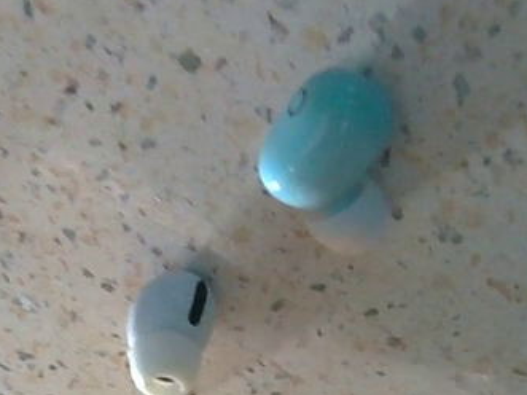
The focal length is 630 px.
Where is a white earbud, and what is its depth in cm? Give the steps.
Location: (169, 333)
Edge pixels: (126, 331), (203, 352)
Size in the image = √((203 − 126)² + (352 − 331)²) = 80 px
Real size ≈ 1.5 cm
Depth = focal length × real size / size in the image = 630 × 1.5 / 80 = 11.8 cm
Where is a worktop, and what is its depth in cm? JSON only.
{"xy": [23, 46], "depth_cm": 11.0}
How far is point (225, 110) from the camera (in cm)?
10.3
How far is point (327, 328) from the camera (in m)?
0.111
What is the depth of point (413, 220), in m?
0.099
